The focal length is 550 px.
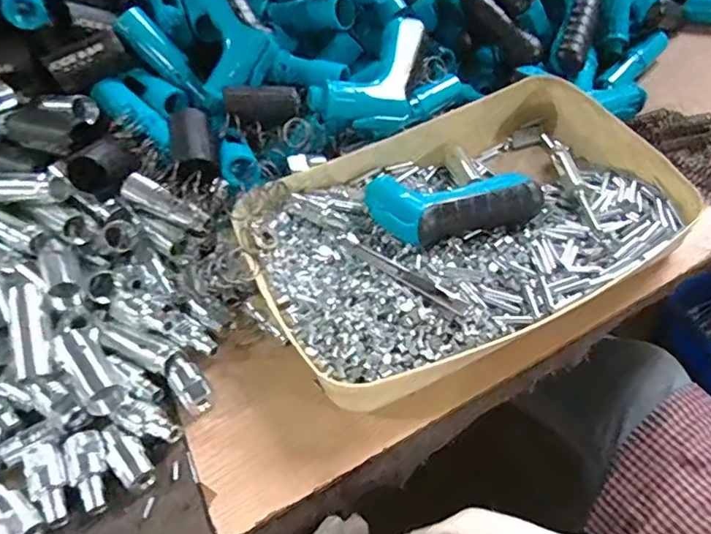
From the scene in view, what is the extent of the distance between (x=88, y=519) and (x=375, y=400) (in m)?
0.19

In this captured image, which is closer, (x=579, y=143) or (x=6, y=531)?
(x=6, y=531)

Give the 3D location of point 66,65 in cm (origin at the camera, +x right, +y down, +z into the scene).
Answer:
(-23.9, -17.0, 51.0)

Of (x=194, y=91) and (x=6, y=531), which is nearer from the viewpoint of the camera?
(x=6, y=531)

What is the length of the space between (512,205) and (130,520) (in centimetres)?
33.2

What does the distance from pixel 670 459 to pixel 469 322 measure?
25.9cm

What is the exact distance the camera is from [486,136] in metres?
0.54

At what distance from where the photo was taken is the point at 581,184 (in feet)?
1.44

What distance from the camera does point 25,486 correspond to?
38.0cm

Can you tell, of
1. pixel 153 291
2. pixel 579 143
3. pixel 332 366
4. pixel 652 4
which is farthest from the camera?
pixel 652 4

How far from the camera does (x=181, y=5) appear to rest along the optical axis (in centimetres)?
57.3

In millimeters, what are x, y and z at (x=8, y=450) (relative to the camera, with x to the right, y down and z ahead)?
(-222, 120, 397)

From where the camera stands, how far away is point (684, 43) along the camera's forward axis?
1.981ft

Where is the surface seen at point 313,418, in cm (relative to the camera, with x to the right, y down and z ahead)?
(-2.7, 10.4, 38.5)

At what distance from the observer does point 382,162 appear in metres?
0.51

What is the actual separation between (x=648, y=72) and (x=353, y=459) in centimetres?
51.9

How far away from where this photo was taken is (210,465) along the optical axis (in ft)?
1.24

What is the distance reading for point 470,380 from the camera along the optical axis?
1.251ft

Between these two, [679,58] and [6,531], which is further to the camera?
[679,58]

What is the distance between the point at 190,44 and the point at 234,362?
0.33m

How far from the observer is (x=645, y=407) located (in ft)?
1.59

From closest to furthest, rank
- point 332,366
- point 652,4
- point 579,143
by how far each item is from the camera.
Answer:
point 332,366 < point 579,143 < point 652,4

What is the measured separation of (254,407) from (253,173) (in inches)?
7.36
